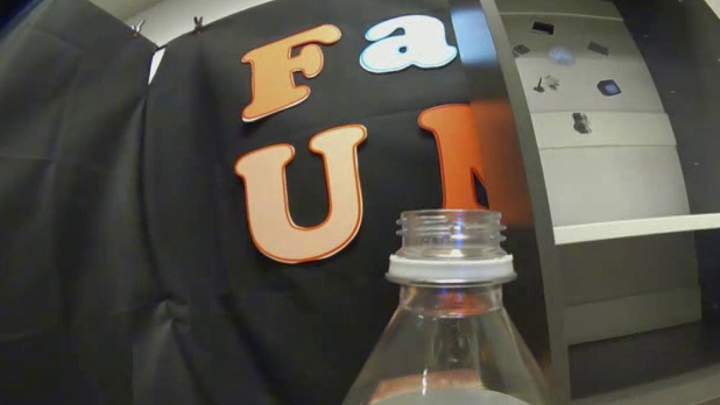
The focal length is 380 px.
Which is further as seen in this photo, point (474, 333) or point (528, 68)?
point (528, 68)

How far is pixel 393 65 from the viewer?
89.2cm

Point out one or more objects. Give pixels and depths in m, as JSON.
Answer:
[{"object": "grey cabinet", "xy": [640, 378], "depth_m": 0.289}, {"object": "white shelf", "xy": [672, 224], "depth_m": 0.240}]

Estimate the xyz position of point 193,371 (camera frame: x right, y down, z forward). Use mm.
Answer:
(-450, 441, 792)

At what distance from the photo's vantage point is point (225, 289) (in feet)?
2.890

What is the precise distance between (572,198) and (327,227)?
0.511 m

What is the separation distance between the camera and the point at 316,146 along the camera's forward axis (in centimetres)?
87.1

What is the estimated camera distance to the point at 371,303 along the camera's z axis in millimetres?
773

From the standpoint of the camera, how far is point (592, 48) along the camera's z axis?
60.5cm

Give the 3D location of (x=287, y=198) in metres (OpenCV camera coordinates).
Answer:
(-0.171, -0.016, 0.867)

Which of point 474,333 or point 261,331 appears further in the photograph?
point 261,331

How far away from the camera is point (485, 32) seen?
357mm

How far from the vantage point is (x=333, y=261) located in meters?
0.816

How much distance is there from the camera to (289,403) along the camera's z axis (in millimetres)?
790

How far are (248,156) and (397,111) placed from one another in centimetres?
37.5

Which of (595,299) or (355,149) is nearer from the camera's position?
(595,299)

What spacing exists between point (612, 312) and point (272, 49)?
1088 mm

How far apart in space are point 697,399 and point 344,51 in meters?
1.061
